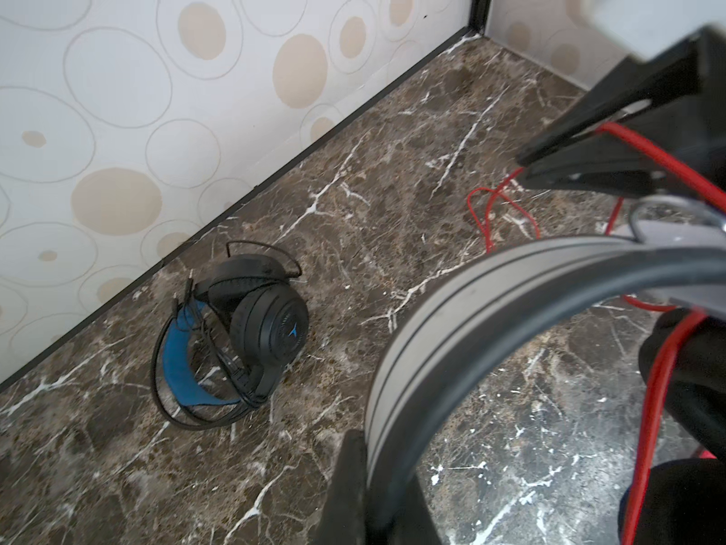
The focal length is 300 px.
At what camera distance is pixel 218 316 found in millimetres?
457

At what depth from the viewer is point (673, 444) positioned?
12.83 inches

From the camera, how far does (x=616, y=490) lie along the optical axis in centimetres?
31.9

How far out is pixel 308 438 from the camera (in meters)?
0.39

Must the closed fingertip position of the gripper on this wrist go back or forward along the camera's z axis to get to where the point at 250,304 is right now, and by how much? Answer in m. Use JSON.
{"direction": "forward", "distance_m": 0.262}

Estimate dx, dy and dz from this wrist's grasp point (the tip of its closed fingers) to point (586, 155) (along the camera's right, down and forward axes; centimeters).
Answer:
(9.9, -10.1, 4.1)

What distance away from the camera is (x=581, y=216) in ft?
1.45

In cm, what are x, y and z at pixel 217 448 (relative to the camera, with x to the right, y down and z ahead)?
(-18.6, 21.0, 39.7)

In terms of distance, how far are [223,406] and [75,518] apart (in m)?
0.21

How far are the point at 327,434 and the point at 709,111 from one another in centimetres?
40.6

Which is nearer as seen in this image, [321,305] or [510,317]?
[510,317]

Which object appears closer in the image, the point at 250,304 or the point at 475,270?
the point at 475,270

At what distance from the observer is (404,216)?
0.48 meters

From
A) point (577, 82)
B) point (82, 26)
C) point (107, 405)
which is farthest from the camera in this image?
point (577, 82)

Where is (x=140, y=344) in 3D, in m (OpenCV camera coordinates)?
(-0.333, 0.101, 0.469)

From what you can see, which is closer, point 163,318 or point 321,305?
point 321,305

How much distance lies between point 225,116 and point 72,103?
0.568 feet

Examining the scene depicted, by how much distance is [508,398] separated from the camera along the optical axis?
367 mm

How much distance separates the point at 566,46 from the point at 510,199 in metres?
0.36

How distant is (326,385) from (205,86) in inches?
16.47

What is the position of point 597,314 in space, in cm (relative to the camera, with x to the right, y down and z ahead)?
(30.8, 5.2, 38.8)

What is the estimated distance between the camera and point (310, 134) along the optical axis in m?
0.59

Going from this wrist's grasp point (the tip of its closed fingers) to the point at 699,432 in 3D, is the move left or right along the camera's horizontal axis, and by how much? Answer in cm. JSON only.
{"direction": "right", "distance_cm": 12.3}

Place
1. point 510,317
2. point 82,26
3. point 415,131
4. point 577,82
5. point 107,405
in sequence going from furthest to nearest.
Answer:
point 577,82, point 415,131, point 107,405, point 82,26, point 510,317

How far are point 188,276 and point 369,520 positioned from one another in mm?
524

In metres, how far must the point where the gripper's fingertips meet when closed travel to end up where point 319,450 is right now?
0.33

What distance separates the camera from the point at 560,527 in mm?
316
